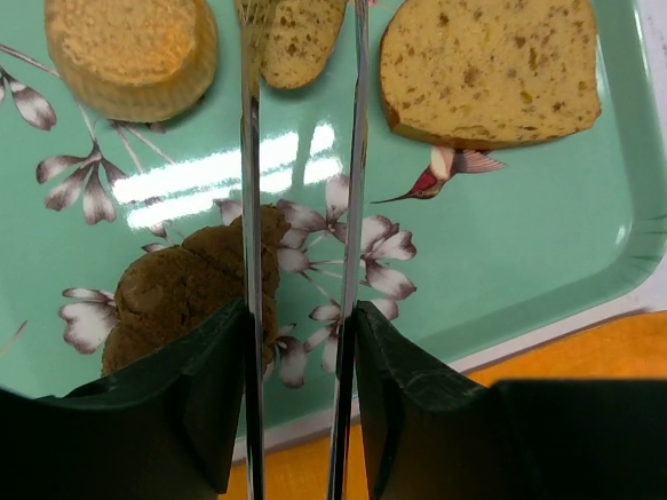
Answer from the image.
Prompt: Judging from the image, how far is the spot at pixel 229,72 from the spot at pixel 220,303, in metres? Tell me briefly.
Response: About 0.11 m, straight-line.

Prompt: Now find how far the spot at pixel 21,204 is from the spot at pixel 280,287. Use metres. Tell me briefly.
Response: 0.13 m

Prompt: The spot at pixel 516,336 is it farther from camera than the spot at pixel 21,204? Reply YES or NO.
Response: YES.

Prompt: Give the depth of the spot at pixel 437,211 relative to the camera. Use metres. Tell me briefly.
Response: Somewhere near 0.24 m.

